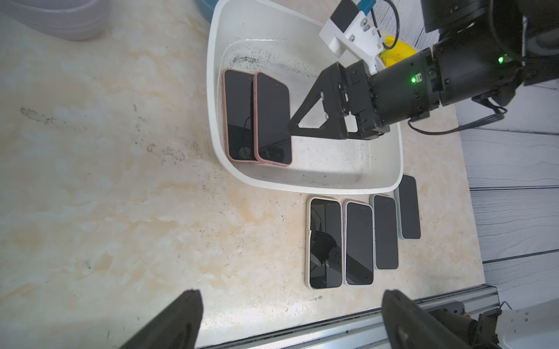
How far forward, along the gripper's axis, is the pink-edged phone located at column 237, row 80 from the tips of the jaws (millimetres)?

292 millimetres

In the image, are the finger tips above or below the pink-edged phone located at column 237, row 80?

below

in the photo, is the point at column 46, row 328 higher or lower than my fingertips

lower

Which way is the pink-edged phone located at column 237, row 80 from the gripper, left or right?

left

